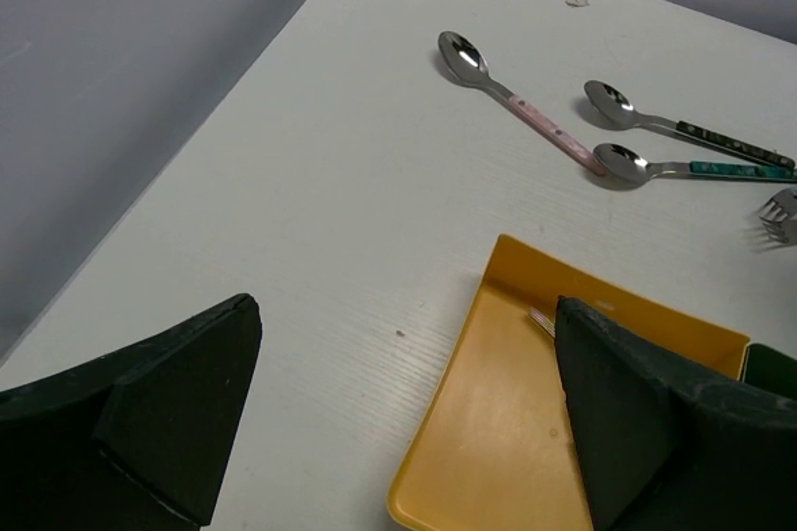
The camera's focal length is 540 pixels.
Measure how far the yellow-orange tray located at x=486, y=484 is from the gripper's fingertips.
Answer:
around 262 mm
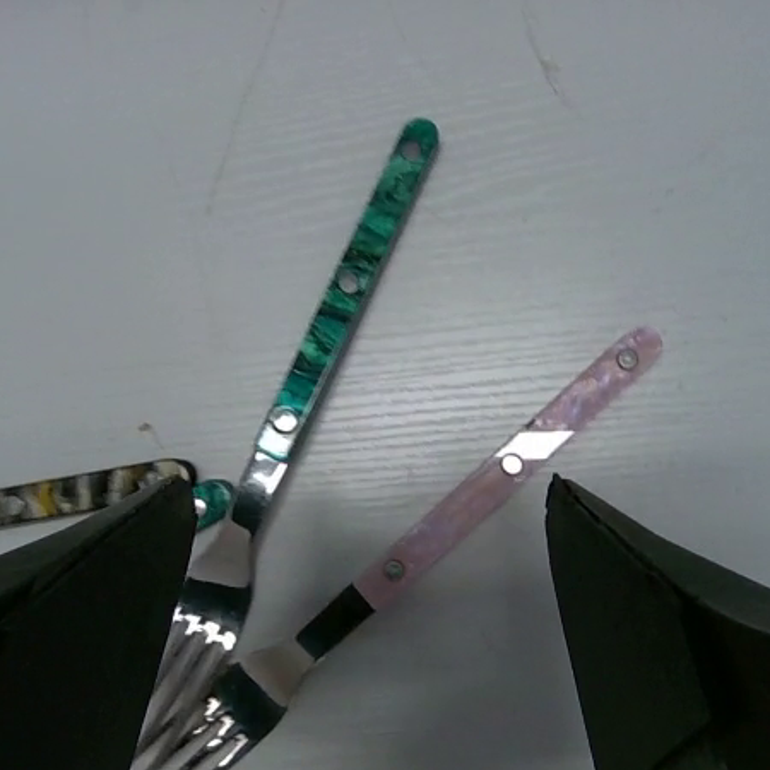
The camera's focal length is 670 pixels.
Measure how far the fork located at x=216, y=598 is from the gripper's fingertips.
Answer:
around 82 mm
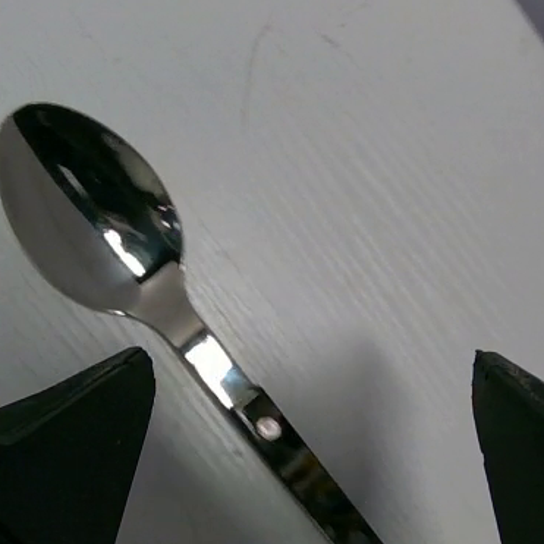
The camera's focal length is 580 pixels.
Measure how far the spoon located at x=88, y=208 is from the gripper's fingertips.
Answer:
around 73 mm
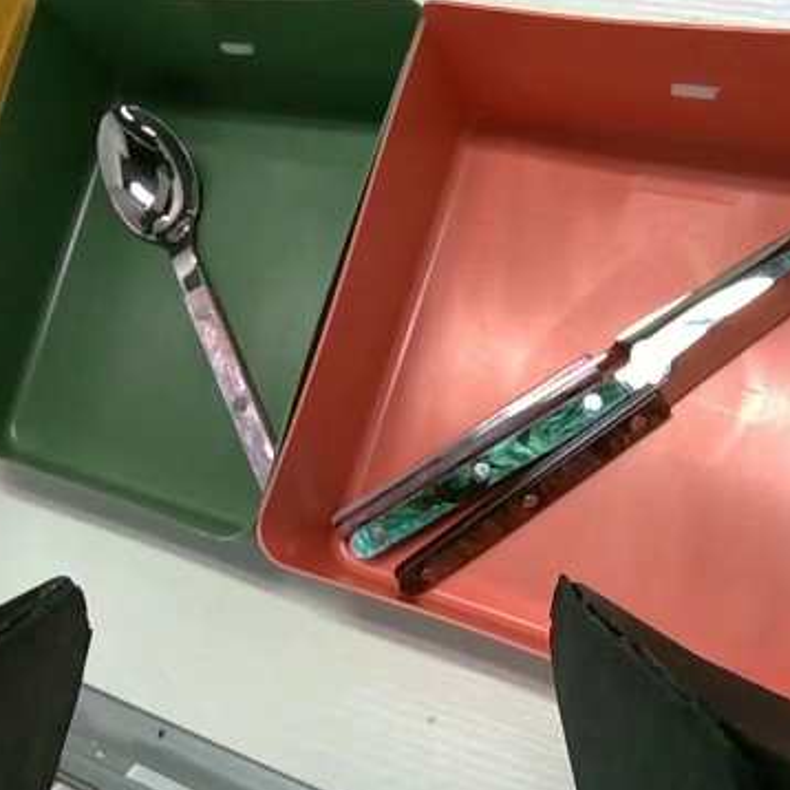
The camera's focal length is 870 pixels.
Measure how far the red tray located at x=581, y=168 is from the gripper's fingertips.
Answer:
around 249 mm
